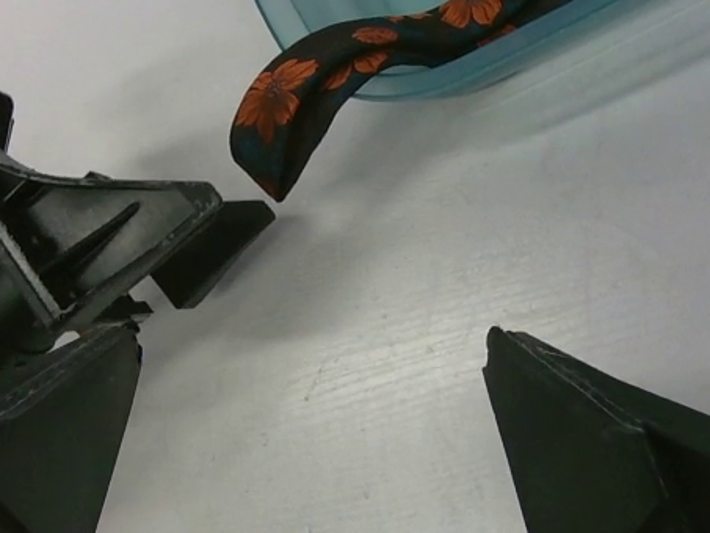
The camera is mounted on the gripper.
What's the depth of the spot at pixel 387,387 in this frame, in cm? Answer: 32.6
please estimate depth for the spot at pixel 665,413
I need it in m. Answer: 0.092
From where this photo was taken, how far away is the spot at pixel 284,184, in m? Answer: 0.290
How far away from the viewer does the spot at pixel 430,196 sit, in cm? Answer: 33.3
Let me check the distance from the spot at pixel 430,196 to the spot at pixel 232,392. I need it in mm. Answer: 161
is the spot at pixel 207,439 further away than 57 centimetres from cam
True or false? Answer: false
